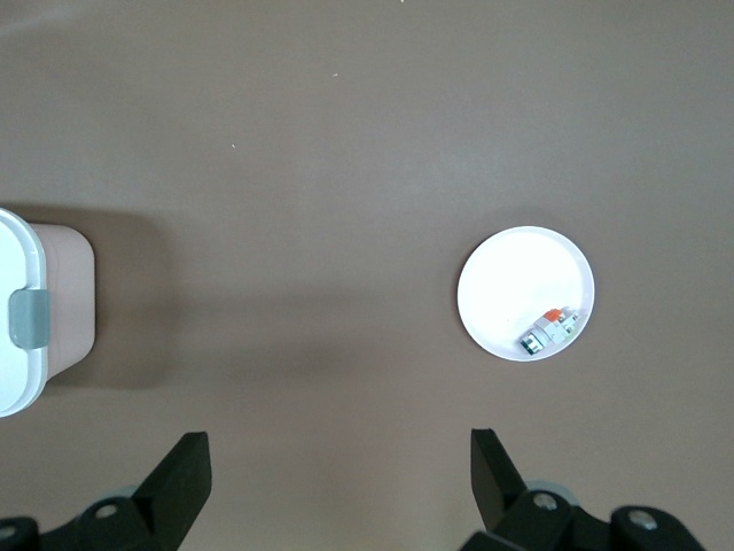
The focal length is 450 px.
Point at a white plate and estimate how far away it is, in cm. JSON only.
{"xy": [525, 272], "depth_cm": 60.7}
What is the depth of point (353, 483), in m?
0.65
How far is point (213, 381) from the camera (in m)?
0.64
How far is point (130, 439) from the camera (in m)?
0.66
